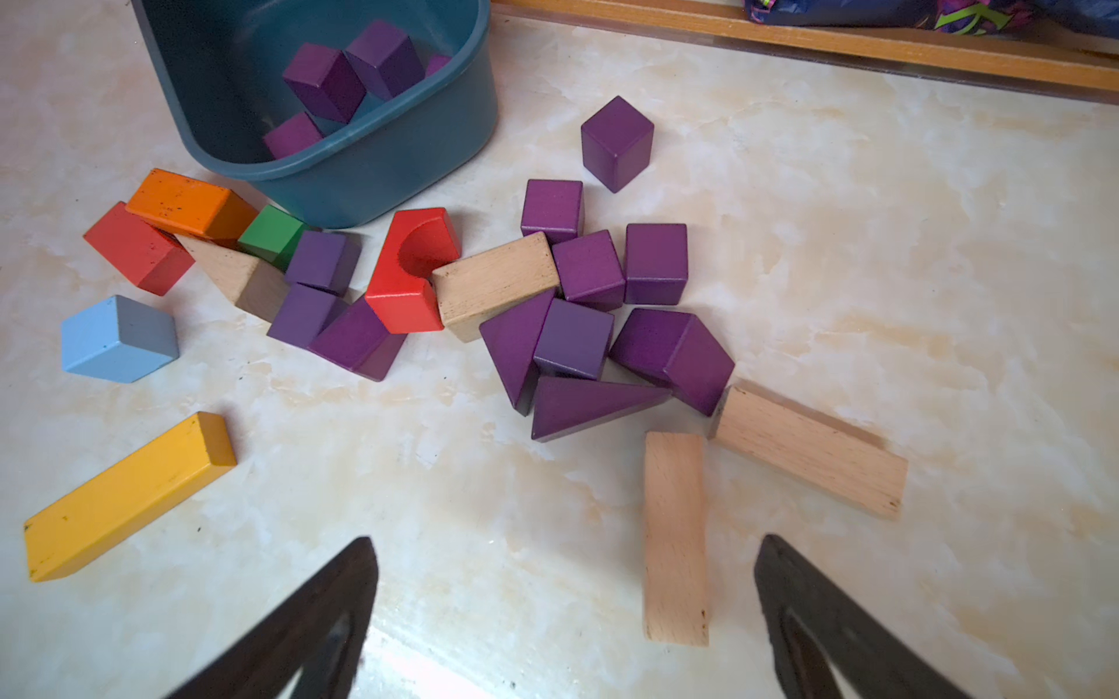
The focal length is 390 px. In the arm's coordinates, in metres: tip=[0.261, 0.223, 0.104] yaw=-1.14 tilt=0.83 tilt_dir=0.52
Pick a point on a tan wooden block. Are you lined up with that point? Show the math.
Tan wooden block: at (487, 282)
Spot straight below the gripper: (582, 532)
Error right in the picture ≈ -0.044 m
Error up in the picture ≈ 0.105 m
Picture right, in the arm's axes = (cos(yaw), sin(yaw)) = (cos(-1.14), sin(-1.14)) = (0.418, -0.909)
Picture up, in the arm's axes = (-sin(yaw), cos(yaw)) = (0.909, 0.418)
Move = error right × picture right + error up × picture up = -0.044 × (0.418, -0.909) + 0.105 × (0.909, 0.418) = (0.077, 0.084) m
New position = tip + move = (0.261, 0.223) + (0.077, 0.084) = (0.338, 0.307) m
Length of the move = √(0.077² + 0.084²) = 0.114 m
Lined up (within 0.02 m)? 0.114 ≥ 0.02, so no
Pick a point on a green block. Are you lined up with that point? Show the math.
Green block: at (270, 239)
Spot straight below the gripper: (582, 532)
Error right in the picture ≈ -0.181 m
Error up in the picture ≈ 0.144 m
Picture right, in the arm's axes = (cos(yaw), sin(yaw)) = (cos(-1.14), sin(-1.14)) = (0.418, -0.909)
Picture up, in the arm's axes = (-sin(yaw), cos(yaw)) = (0.909, 0.418)
Move = error right × picture right + error up × picture up = -0.181 × (0.418, -0.909) + 0.144 × (0.909, 0.418) = (0.055, 0.225) m
New position = tip + move = (0.261, 0.223) + (0.055, 0.225) = (0.316, 0.448) m
Length of the move = √(0.055² + 0.225²) = 0.232 m
Lined up (within 0.02 m)? 0.232 ≥ 0.02, so no
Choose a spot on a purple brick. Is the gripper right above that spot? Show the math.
Purple brick: at (619, 129)
Spot straight below the gripper: (582, 532)
Error right in the picture ≈ 0.023 m
Error up in the picture ≈ 0.189 m
Picture right, in the arm's axes = (cos(yaw), sin(yaw)) = (cos(-1.14), sin(-1.14)) = (0.418, -0.909)
Picture up, in the arm's axes = (-sin(yaw), cos(yaw)) = (0.909, 0.418)
Move = error right × picture right + error up × picture up = 0.023 × (0.418, -0.909) + 0.189 × (0.909, 0.418) = (0.181, 0.058) m
New position = tip + move = (0.261, 0.223) + (0.181, 0.058) = (0.442, 0.281) m
Length of the move = √(0.181² + 0.058²) = 0.190 m
Lined up (within 0.02 m)? 0.190 ≥ 0.02, so no
